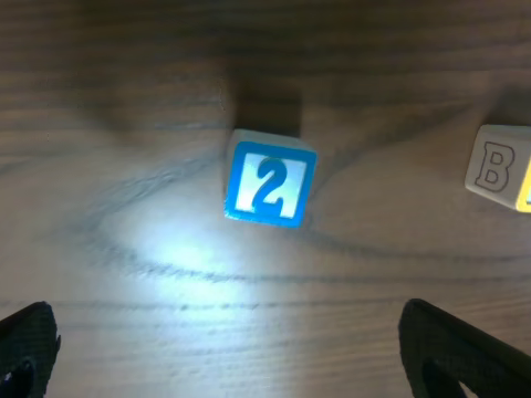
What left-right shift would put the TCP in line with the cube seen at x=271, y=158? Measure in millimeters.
right 17 millimeters
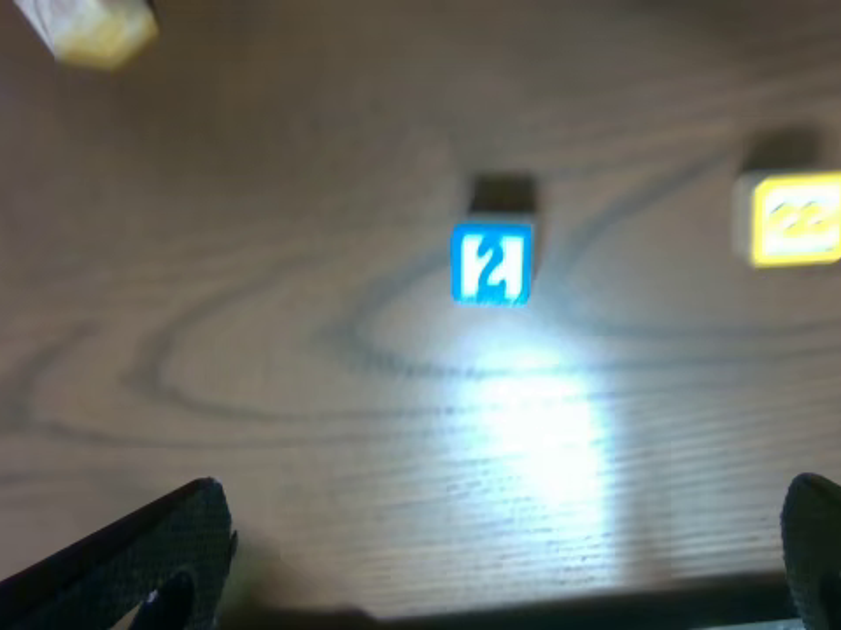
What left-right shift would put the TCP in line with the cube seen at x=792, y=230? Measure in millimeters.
right 100 millimeters
